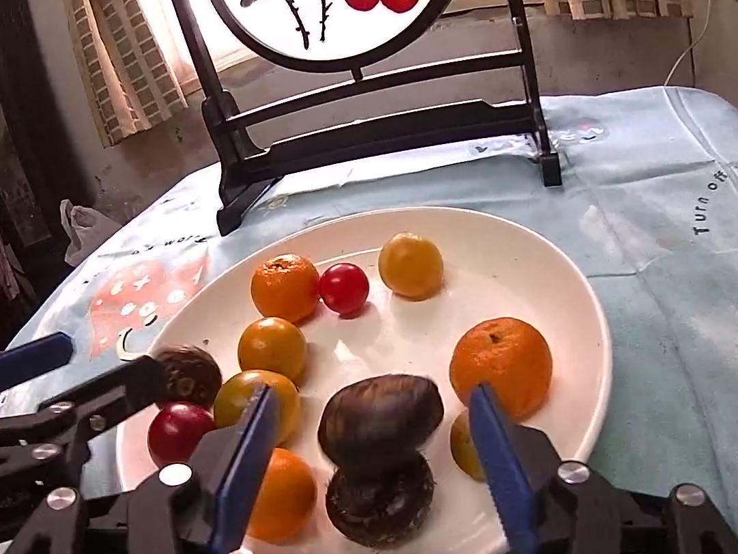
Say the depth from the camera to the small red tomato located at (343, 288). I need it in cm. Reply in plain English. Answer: The z-distance from the camera to the small red tomato located at (343, 288) is 25.0 centimetres.
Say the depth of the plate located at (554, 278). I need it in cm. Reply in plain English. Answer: The z-distance from the camera to the plate located at (554, 278) is 20.7 centimetres.
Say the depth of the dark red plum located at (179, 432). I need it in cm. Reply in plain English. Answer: The z-distance from the camera to the dark red plum located at (179, 432) is 17.0 centimetres.
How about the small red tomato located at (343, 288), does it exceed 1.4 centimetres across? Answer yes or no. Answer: yes
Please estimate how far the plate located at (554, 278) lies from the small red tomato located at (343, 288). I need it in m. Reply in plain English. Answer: The small red tomato located at (343, 288) lies at a distance from the plate located at (554, 278) of about 0.121 metres.
